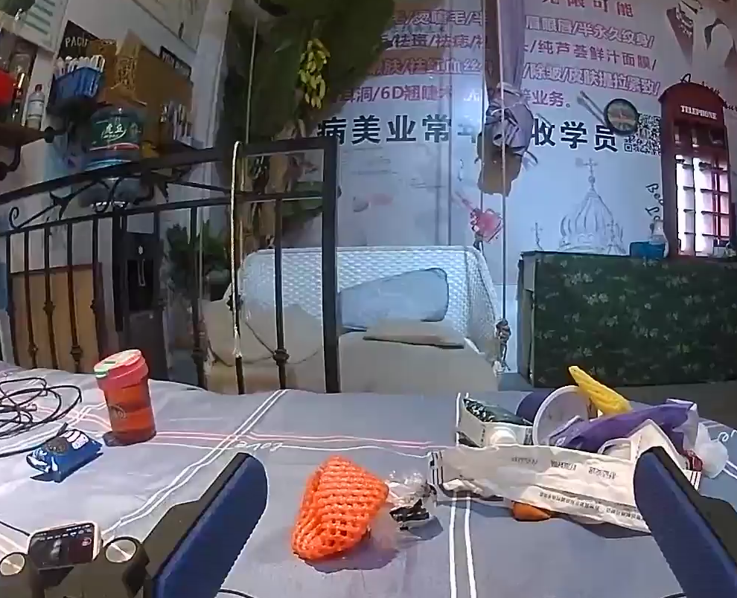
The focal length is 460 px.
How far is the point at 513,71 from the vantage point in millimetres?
2342

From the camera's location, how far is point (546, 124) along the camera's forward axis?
2.61 metres

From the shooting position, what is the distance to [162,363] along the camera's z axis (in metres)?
1.79

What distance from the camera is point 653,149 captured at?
2.50 meters

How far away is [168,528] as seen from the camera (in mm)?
79

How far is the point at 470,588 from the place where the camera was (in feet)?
0.85

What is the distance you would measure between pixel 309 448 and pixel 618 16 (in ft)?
11.34

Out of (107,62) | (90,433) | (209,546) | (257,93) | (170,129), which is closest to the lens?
(209,546)

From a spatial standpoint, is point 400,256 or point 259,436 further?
point 400,256

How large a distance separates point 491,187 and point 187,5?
7.976ft

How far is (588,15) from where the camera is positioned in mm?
2504

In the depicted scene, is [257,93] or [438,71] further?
[438,71]

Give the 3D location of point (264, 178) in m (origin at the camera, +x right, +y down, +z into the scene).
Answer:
(-0.587, -0.662, 2.432)

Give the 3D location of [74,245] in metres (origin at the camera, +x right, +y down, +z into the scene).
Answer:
(-0.917, -0.175, 1.192)

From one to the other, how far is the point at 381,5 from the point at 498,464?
2.60 m

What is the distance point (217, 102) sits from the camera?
279.6 centimetres

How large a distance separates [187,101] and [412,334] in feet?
7.28

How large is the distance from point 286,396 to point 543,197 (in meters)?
2.39

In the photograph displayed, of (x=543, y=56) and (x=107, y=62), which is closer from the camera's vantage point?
(x=107, y=62)

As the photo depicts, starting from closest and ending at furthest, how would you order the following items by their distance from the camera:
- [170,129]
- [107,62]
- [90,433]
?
[90,433] < [107,62] < [170,129]

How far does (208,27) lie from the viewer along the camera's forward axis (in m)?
2.74

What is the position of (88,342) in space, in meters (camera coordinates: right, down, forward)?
(-0.853, 0.114, 1.193)

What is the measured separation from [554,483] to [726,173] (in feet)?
10.46
